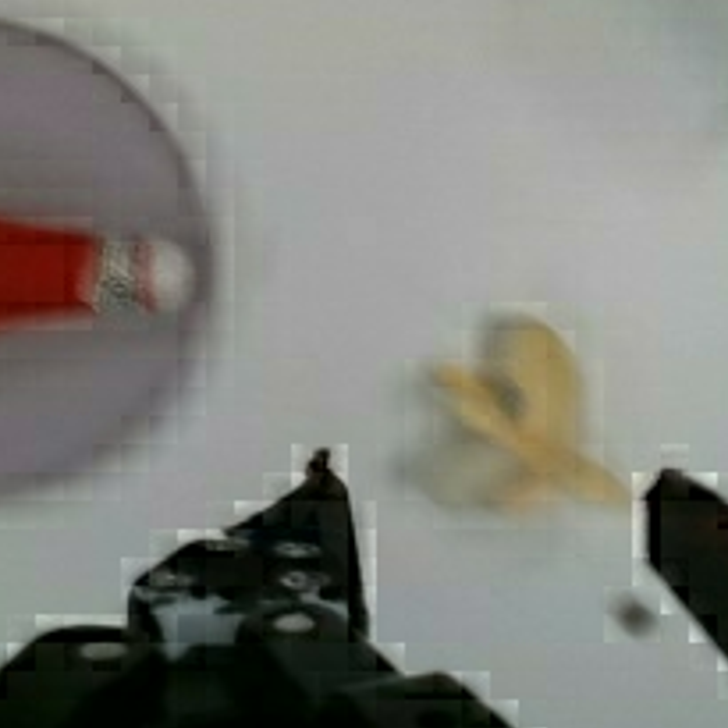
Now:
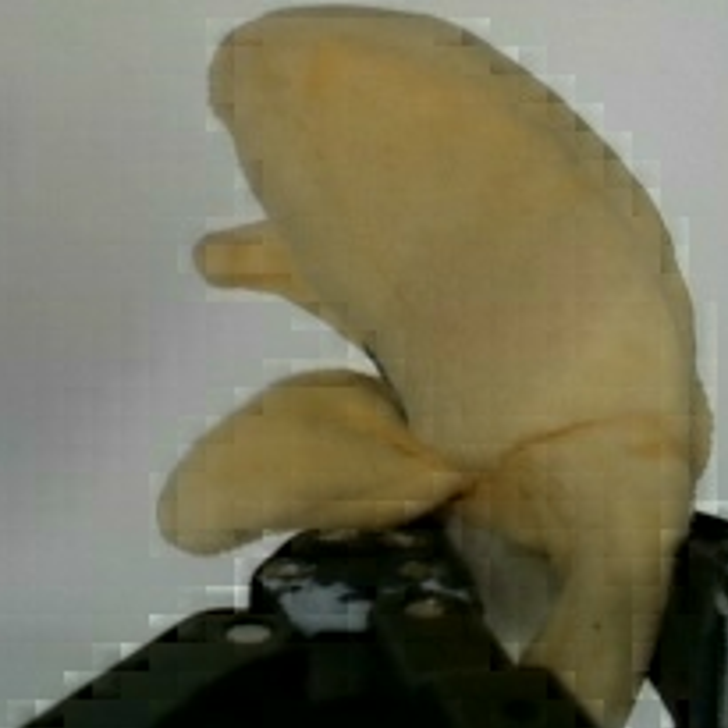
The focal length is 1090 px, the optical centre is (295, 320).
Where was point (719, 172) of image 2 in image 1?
[378, 98]
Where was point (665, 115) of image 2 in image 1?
[346, 56]
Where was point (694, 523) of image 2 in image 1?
on the gripper
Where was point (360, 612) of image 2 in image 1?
on the gripper
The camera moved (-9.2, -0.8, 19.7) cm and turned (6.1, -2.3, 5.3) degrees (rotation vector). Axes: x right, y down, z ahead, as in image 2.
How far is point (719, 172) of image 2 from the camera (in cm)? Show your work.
Match in image 1: (378, 98)
Lens distortion: small
Without the rotation = (378, 98) rotated by (-6.1, 2.3, -5.3) degrees = (405, 207)
Shift in x = 405 - 719 = -314 px
Pixels from centre = 405 - 295 = 110 px
Depth = (focal length * move right - pixels from centre * move ahead) / shift = (1090 * (-9.2) - 110 * 19.7) / (-314) = (-10028 - 2167) / (-314) = -12195 / (-314) = 38.8 cm
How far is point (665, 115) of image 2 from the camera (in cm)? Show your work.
Match in image 1: (346, 56)
Lens distortion: small
Without the rotation = (346, 56) rotated by (-6.1, 2.3, -5.3) degrees = (370, 170)
Shift in x = 370 - 665 = -295 px
Pixels from centre = 370 - 295 = 75 px
Depth = (focal length * move right - pixels from centre * move ahead) / shift = (1090 * (-9.2) - 75 * 19.7) / (-295) = (-10028 - 1477.5) / (-295) = -11505.5 / (-295) = 39.0 cm
